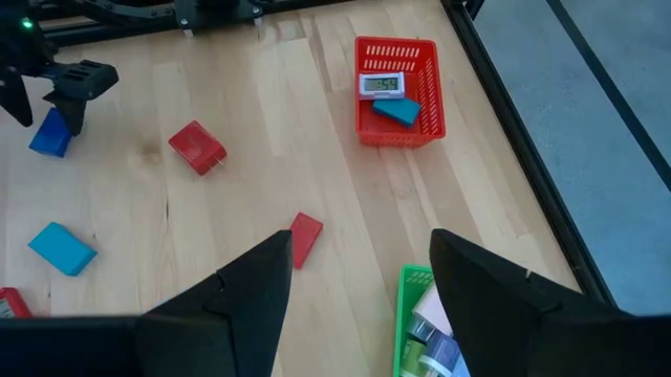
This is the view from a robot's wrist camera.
<question>Does the robot need to move its hand up or down, as its camera sees things, to point at the green basket at (429, 325)?</question>
<answer>down</answer>
<question>Which way is the green basket at (429, 325) from the gripper, left or right?</question>
<answer>right</answer>
